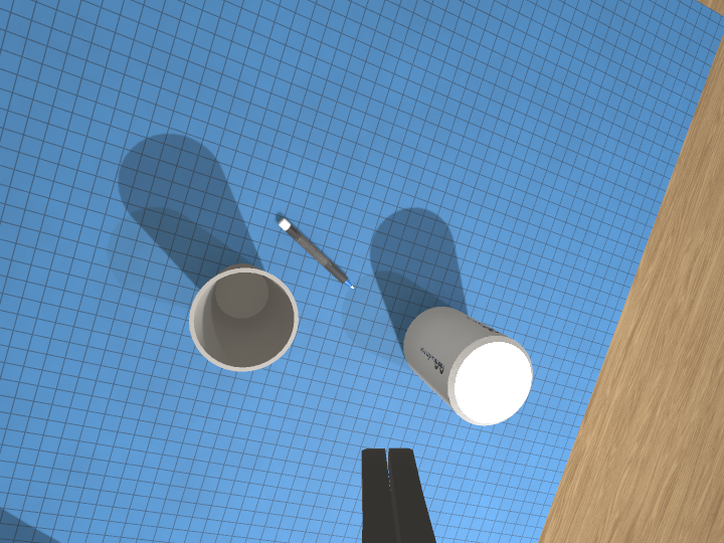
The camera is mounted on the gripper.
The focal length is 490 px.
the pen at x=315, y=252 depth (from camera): 0.436 m
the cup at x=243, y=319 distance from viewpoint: 0.431 m
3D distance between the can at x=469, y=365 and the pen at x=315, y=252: 0.162 m
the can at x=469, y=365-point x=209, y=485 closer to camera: The can at x=469, y=365
